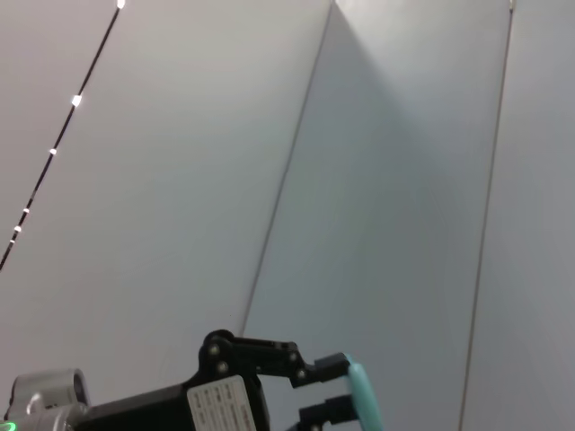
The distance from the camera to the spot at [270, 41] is 982 mm.
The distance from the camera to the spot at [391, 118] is 794 mm.
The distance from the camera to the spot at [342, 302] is 707 mm.
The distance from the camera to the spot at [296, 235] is 846 mm.
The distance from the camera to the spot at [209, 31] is 911 mm.
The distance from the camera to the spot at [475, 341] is 545 mm.
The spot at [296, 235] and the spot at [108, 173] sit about 291 mm from each other.
